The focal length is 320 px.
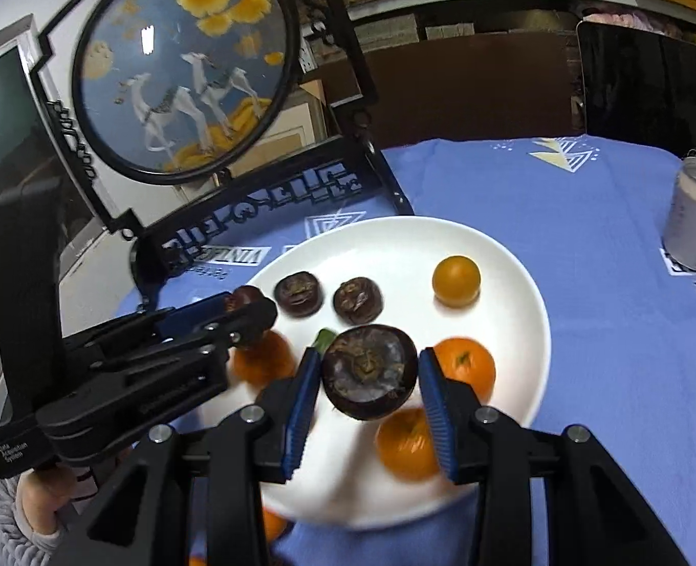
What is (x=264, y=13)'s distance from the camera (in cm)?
23.1

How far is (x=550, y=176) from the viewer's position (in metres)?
0.31

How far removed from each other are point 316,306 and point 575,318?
0.696 ft

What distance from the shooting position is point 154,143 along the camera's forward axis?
1.000 feet

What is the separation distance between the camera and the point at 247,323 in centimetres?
15.9

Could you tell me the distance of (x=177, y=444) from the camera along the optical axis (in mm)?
66

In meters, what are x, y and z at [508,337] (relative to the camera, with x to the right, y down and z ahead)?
(0.105, 0.037, 0.186)

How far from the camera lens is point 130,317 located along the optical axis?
0.542 feet

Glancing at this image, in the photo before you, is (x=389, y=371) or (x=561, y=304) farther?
(x=561, y=304)

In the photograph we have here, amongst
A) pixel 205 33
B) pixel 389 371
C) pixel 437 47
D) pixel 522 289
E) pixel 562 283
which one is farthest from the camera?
pixel 437 47

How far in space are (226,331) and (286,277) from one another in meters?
0.14

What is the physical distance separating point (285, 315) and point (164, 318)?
124 millimetres

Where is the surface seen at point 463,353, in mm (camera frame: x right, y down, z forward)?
(62, 38, 158)

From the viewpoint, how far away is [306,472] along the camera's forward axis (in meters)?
0.17

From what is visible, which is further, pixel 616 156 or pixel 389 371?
pixel 616 156

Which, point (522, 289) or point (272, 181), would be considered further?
point (272, 181)

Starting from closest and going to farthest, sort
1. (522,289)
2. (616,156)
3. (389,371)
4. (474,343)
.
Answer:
(389,371), (474,343), (522,289), (616,156)

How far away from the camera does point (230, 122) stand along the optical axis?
30.9cm

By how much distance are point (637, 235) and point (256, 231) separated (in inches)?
18.22

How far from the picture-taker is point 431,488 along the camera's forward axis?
0.431 feet

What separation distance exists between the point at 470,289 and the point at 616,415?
0.455 ft

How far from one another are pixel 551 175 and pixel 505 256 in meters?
0.20

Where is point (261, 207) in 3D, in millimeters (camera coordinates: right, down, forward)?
(-112, -96, 385)
